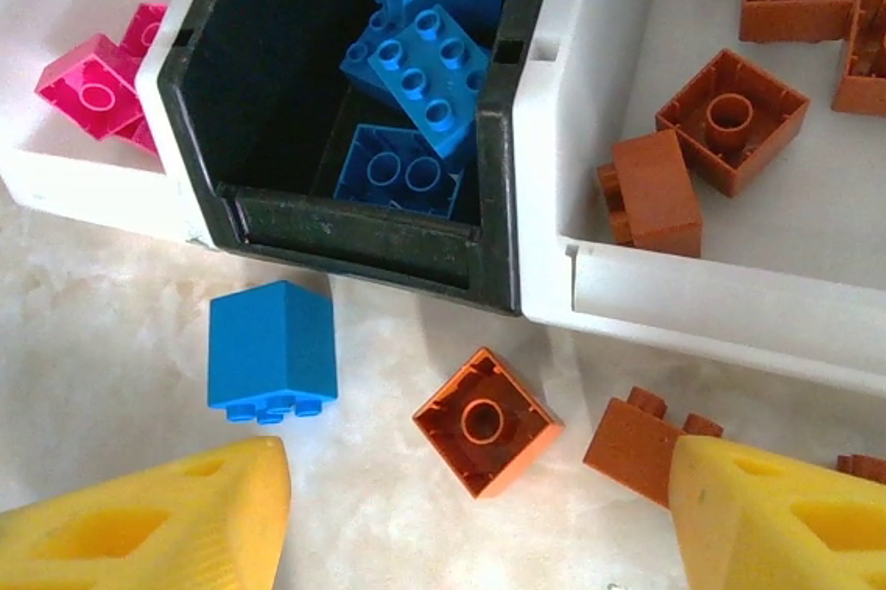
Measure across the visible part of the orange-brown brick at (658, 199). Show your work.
Actual span ≈ 2.6 cm
Edge pixels: (609, 212), (693, 190)
Apparent span = √((693 − 609)² + (212 − 190)²) = 87 px
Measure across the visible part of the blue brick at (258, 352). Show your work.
Actual span ≈ 4.3 cm
Edge pixels: (209, 352), (335, 352)
Apparent span = 335 − 209 = 126 px
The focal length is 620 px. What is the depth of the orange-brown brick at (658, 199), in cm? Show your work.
Distance = focal length × actual span / apparent span = 620 × 2.6 / 87 = 18.5 cm
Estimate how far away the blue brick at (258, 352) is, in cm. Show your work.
Distance = focal length × actual span / apparent span = 620 × 4.3 / 126 = 21.2 cm
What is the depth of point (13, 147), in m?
0.26
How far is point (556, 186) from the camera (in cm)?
15.4
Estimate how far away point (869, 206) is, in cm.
18.5
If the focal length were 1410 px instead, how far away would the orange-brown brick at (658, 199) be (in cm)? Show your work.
Distance = focal length × actual span / apparent span = 1410 × 2.6 / 87 = 42.1 cm
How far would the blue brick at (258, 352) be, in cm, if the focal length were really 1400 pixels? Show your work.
Distance = focal length × actual span / apparent span = 1400 × 4.3 / 126 = 47.8 cm
